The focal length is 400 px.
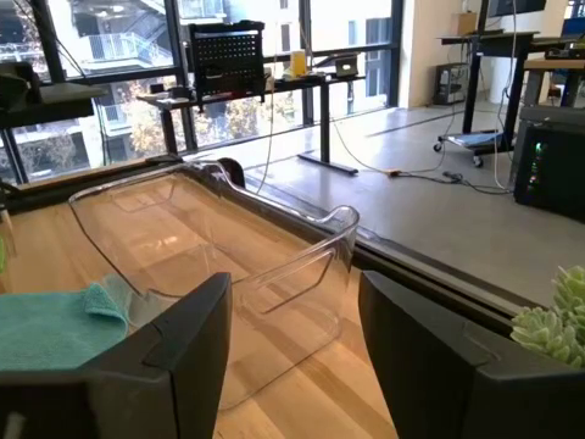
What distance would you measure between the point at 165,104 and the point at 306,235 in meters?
2.401

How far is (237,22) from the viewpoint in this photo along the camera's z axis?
2.556 metres

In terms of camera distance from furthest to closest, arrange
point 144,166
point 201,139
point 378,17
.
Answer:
1. point 378,17
2. point 201,139
3. point 144,166

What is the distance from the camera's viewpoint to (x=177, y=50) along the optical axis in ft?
13.338

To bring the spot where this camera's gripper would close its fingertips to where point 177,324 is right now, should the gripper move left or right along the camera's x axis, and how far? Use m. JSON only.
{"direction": "left", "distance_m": 0.022}

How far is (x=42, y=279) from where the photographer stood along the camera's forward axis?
1.430 ft

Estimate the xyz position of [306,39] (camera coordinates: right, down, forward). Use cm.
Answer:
(16.6, -226.7, 501.6)

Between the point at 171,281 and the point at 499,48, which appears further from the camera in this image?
the point at 499,48

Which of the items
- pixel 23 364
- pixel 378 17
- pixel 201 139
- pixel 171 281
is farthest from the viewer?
pixel 378 17

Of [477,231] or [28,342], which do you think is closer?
[28,342]

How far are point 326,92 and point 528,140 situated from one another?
1.686 m

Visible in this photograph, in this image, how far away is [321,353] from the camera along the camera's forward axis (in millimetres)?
315

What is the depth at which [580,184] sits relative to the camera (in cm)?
275.0

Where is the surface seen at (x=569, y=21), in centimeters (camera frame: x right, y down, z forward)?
(231.0, -165.9, 350.2)

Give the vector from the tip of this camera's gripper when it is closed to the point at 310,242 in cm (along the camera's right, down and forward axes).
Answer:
(1.9, 0.9, 37.5)

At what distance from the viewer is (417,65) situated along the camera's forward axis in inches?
243.15

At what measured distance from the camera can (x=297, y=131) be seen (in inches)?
203.29

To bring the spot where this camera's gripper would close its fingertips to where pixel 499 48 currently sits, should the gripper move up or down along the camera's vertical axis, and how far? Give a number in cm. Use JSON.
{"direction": "up", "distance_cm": 147.8}

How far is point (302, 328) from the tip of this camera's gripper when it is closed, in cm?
24.1

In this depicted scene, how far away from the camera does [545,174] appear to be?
291.2cm

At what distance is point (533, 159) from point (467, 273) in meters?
1.277

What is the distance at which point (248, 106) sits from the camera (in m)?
4.523

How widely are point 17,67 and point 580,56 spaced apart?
342.2 cm

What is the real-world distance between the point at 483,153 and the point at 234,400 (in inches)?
172.85

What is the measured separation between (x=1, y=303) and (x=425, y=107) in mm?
6793

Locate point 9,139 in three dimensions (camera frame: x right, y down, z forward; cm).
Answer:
(-231.6, -65.3, 302.6)

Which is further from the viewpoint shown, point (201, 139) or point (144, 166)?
point (201, 139)
